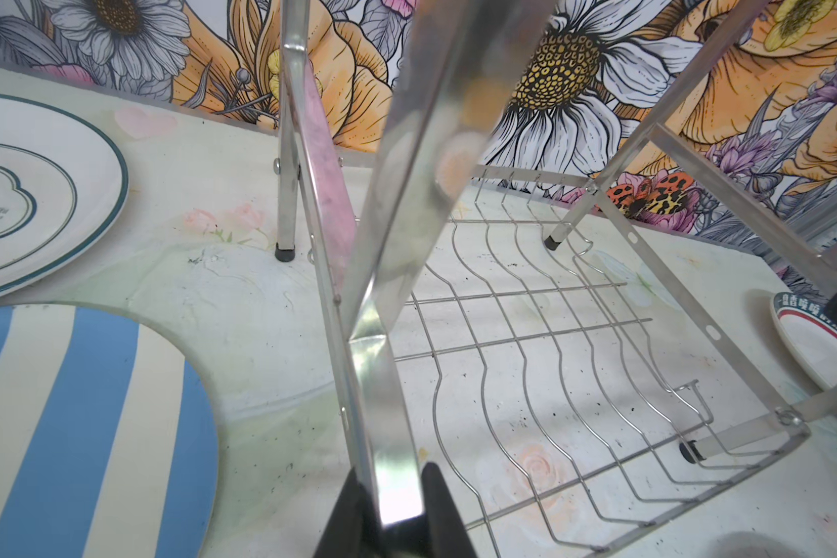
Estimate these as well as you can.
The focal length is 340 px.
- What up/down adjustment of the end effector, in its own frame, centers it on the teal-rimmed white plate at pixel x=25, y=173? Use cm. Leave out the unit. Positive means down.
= -4.9
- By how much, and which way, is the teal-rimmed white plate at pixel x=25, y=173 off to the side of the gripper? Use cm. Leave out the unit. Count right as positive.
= -27.3
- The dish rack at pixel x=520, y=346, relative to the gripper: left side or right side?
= right
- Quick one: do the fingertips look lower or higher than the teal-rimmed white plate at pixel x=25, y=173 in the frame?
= lower
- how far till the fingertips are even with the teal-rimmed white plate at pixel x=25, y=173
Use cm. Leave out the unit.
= 19.8
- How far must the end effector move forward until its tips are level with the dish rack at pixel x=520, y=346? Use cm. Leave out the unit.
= 18.4
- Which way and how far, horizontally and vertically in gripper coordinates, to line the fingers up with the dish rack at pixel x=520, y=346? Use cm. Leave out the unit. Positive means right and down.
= [10.8, 8.5]
